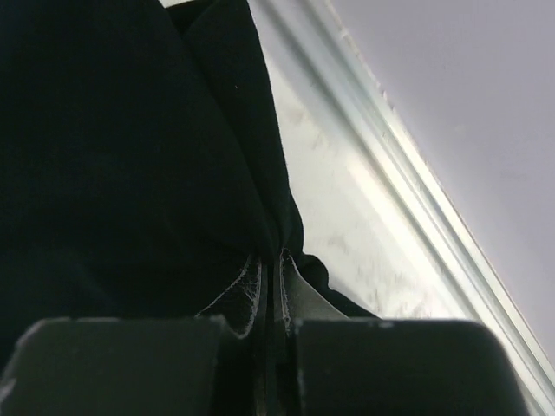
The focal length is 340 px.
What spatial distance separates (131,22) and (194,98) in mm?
42

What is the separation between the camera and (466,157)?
21.3 cm

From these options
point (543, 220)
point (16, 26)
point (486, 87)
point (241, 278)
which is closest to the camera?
point (241, 278)

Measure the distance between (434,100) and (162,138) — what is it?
0.520 ft

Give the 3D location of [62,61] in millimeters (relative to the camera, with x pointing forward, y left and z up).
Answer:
(148, 95, 65)

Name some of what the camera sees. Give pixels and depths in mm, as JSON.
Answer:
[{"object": "edge rail", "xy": [390, 178], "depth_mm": 215}]

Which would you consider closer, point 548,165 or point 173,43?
point 173,43

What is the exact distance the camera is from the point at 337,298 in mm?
201

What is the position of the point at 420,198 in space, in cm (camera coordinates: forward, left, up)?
(22.3, -9.5, 0.7)

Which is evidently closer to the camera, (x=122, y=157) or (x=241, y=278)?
(x=241, y=278)

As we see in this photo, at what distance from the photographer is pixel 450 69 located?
0.590 feet

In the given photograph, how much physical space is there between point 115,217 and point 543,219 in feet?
0.776

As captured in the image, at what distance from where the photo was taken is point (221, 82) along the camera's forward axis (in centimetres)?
15.9

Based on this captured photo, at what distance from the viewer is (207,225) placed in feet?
0.537

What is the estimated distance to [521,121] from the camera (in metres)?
0.169

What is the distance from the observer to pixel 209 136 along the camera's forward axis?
15.9cm

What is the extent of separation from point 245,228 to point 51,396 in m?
0.131

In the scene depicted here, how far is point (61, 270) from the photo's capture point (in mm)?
155
